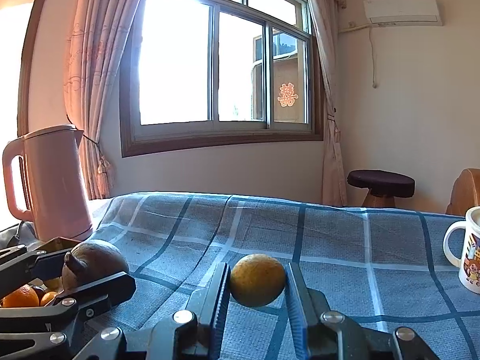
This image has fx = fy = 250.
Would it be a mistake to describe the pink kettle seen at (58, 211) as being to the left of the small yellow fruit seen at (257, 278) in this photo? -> No.
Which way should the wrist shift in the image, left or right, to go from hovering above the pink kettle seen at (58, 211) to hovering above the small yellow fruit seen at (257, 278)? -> Right.
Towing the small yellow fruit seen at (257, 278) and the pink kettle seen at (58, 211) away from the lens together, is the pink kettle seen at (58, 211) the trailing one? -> No.
